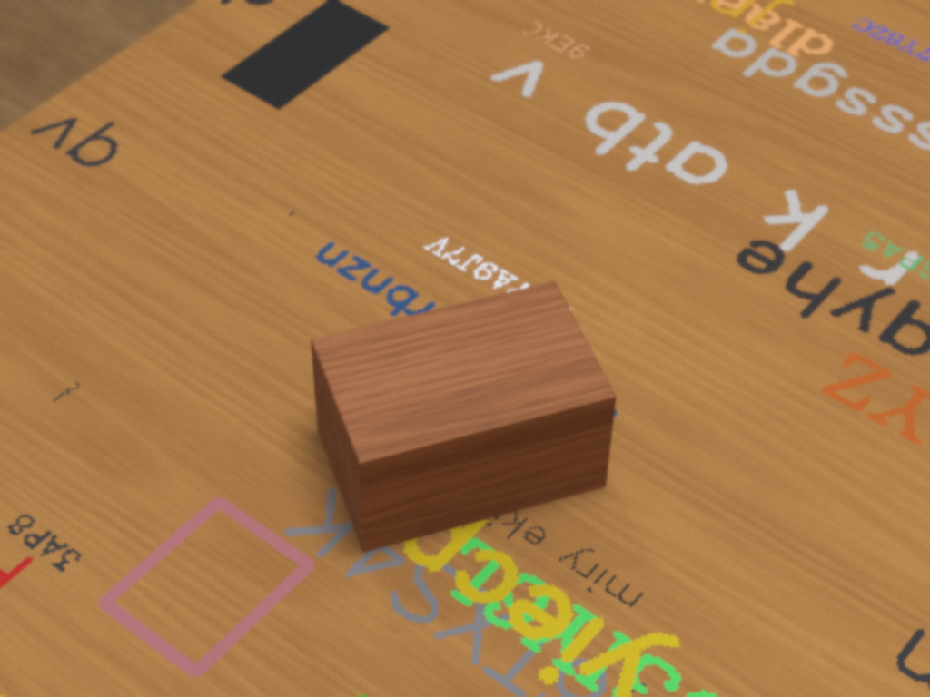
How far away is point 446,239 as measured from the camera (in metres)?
0.407

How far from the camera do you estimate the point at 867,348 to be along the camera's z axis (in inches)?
15.19

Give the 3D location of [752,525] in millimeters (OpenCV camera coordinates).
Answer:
(56, 35, 354)

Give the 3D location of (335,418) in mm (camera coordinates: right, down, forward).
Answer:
(-25, 13, 341)

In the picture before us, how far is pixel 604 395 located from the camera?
0.339m

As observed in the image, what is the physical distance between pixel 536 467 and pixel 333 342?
46 mm

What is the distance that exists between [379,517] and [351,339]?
0.035 m

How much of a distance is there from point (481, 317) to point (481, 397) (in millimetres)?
21

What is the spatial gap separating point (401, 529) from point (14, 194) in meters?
0.134

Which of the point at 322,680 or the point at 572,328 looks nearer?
the point at 322,680

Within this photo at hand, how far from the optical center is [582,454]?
349 millimetres

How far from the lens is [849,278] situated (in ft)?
1.312

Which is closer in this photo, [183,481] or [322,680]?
[322,680]

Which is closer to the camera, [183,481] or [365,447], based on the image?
[365,447]

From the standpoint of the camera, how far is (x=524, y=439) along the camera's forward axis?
33.9 cm

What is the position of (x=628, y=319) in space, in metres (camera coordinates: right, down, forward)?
(0.035, -0.006, 0.391)

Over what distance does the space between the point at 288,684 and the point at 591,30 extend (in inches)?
8.01

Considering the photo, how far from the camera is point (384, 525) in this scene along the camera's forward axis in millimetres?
344

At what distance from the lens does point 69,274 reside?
0.398 m

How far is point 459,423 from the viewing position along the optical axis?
0.334m
